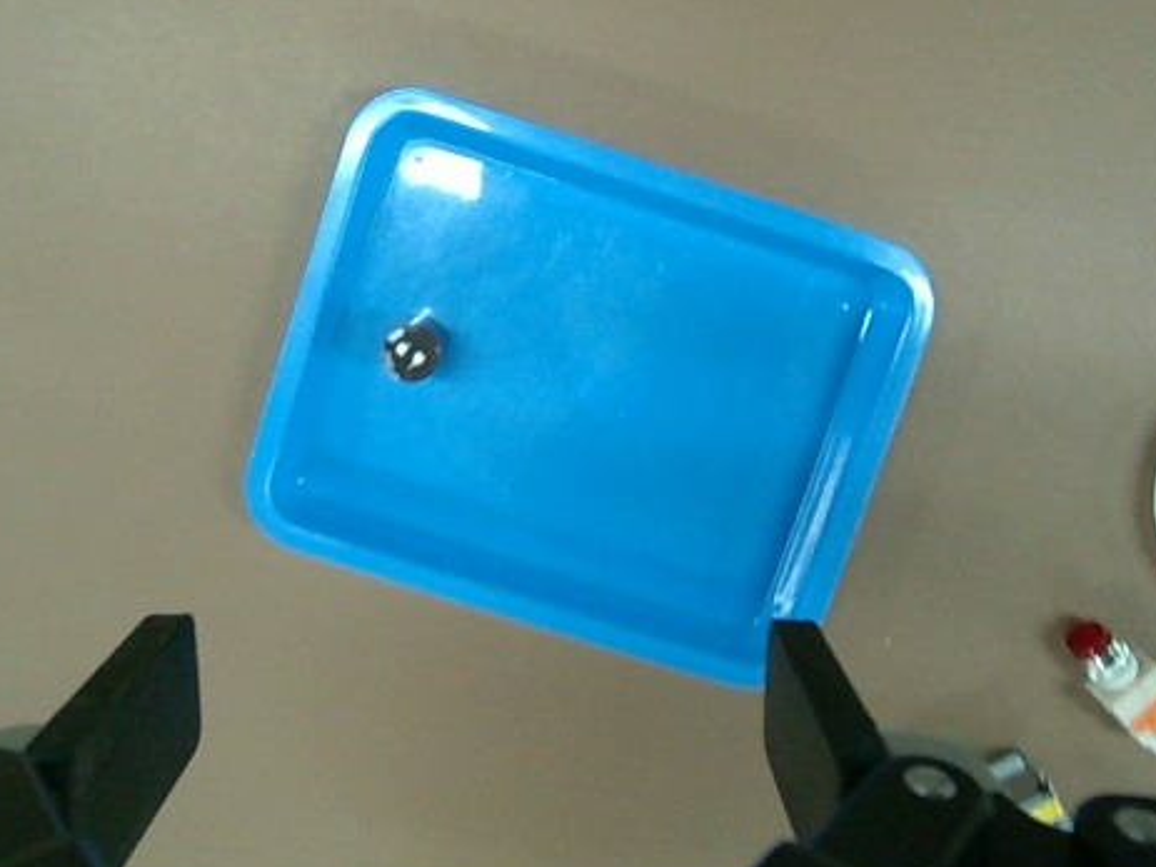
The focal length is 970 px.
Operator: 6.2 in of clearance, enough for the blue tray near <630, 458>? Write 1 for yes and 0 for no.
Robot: 0
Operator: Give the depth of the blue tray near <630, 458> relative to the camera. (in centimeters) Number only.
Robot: 56.5
